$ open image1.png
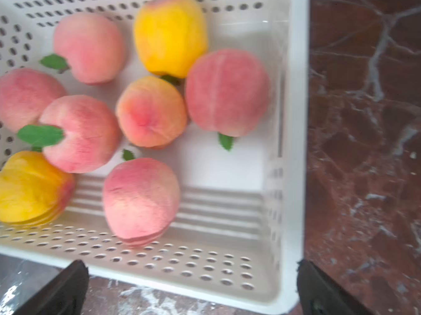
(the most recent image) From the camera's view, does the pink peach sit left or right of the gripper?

left

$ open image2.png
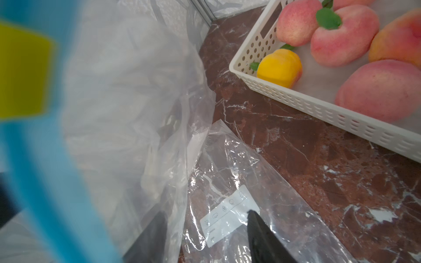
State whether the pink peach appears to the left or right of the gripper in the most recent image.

right

